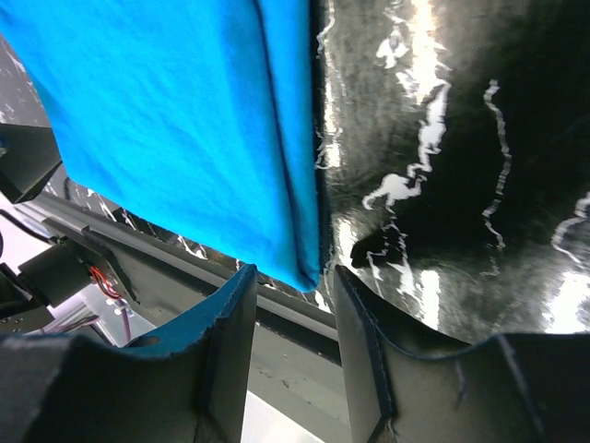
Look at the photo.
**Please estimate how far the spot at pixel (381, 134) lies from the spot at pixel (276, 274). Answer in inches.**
3.4 in.

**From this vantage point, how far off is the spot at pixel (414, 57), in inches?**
3.6 in.

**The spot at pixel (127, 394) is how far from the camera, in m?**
0.045 m.

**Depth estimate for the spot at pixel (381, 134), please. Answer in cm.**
10.8 cm.

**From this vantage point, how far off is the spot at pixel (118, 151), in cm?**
20.3 cm.

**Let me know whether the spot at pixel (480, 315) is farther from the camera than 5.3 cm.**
Yes.

